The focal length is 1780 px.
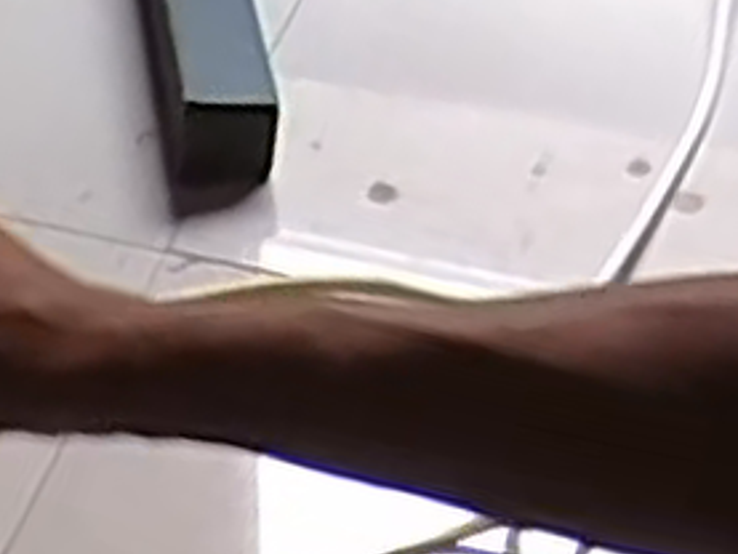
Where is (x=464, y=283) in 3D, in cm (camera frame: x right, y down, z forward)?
(5.5, 0.4, 102.1)

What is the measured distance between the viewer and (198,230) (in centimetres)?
98.9

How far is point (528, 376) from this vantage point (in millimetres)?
471

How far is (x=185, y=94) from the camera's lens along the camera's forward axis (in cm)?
99.8

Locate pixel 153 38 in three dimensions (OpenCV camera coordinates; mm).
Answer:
(-135, -149, 1106)

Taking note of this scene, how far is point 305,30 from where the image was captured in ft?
3.819

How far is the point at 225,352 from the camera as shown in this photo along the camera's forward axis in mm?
493

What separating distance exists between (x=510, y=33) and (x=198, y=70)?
0.944ft

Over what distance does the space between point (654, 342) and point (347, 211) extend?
56.3cm

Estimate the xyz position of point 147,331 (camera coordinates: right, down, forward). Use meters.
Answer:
(-0.061, 0.015, 0.494)

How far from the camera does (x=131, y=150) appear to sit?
1066 millimetres

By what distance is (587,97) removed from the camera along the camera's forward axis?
1229 millimetres

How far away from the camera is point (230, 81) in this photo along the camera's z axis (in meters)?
1.004

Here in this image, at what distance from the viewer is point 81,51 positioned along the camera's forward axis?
3.704 ft

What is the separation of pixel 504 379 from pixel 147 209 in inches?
22.08
